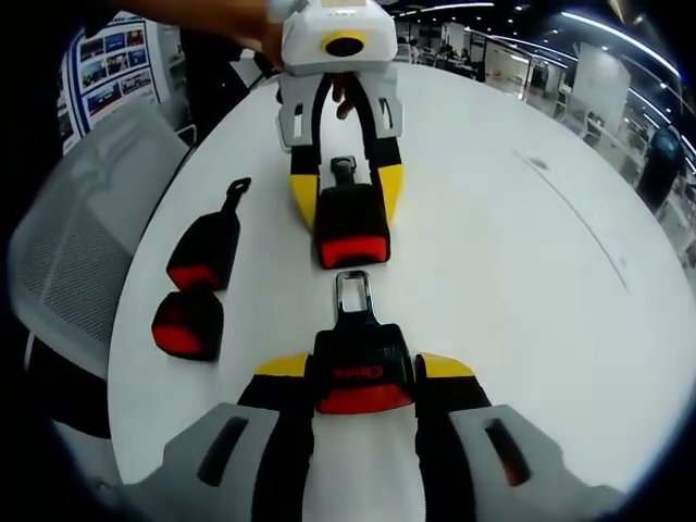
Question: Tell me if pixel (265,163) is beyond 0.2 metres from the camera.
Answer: yep

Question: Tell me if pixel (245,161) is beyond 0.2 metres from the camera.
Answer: yep

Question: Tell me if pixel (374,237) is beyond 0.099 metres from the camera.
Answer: yep

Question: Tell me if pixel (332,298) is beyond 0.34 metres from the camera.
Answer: nope

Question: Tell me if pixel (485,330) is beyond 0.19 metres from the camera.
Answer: nope

